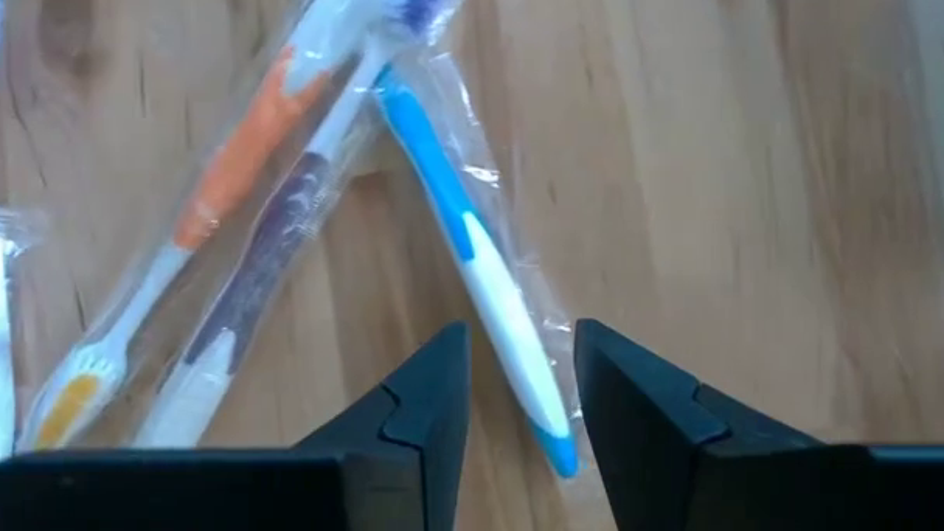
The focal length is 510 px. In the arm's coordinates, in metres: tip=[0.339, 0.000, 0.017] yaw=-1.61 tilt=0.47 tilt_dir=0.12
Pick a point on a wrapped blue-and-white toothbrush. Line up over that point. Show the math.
Wrapped blue-and-white toothbrush: at (475, 267)
Going straight down, the gripper lands at: (529, 332)
Gap right in the picture ≈ -0.013 m
Gap up in the picture ≈ 0.016 m
Picture right, in the arm's axes = (cos(yaw), sin(yaw)) = (cos(-1.61), sin(-1.61)) = (-0.039, -0.999)
Picture up, in the arm's axes = (-sin(yaw), cos(yaw)) = (0.999, -0.039)
Move = gap right · picture right + gap up · picture up = -0.013 · (-0.039, -0.999) + 0.016 · (0.999, -0.039) = (0.016, 0.012) m
Target = tip + move = (0.339, 0.000) + (0.016, 0.012) = (0.355, 0.012) m
Length of the move = √(0.016² + 0.012²) = 0.02000 m
Already lined up (within 0.02 m)? 0.02000 ≥ 0.02, so no
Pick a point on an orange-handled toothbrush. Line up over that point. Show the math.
Orange-handled toothbrush: at (208, 219)
Going straight down, the gripper lands at: (529, 332)
Gap right in the picture ≈ -0.085 m
Gap up in the picture ≈ 0.029 m
Picture right, in the arm's axes = (cos(yaw), sin(yaw)) = (cos(-1.61), sin(-1.61)) = (-0.039, -0.999)
Picture up, in the arm's axes = (-sin(yaw), cos(yaw)) = (0.999, -0.039)
Move = gap right · picture right + gap up · picture up = -0.085 · (-0.039, -0.999) + 0.029 · (0.999, -0.039) = (0.032, 0.084) m
Target = tip + move = (0.339, 0.000) + (0.032, 0.084) = (0.371, 0.084) m
Length of the move = √(0.032² + 0.084²) = 0.090 m
Already lined up (within 0.02 m)? 0.090 ≥ 0.02, so no
